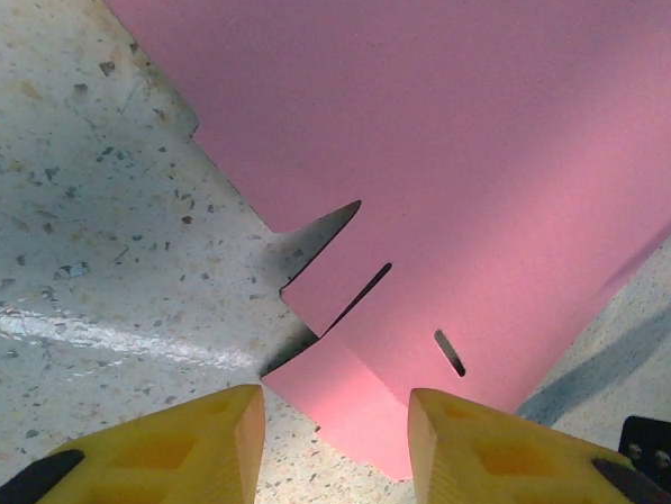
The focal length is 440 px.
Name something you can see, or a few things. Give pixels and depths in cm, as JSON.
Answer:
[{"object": "paper box", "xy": [353, 390], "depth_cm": 17.3}]

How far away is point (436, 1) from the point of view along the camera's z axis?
121 millimetres

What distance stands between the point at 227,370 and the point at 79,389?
1.62 inches

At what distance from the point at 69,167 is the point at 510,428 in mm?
100

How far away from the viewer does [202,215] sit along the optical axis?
11.3cm

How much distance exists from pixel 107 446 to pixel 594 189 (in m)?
0.214

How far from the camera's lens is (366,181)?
0.437ft

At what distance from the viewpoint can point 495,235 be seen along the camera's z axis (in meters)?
0.177

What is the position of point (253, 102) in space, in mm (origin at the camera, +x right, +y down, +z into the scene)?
(-20, -37, 107)

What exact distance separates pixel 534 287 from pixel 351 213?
0.120 metres

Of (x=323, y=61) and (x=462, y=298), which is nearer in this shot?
(x=323, y=61)

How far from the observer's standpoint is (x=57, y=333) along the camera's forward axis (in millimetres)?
106

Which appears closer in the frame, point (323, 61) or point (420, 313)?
point (323, 61)

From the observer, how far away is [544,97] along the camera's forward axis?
160mm

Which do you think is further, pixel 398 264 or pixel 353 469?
pixel 353 469

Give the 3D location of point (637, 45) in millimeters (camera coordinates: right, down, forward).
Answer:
(122, -83, 176)

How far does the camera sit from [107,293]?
108 millimetres

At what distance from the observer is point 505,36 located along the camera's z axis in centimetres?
13.8
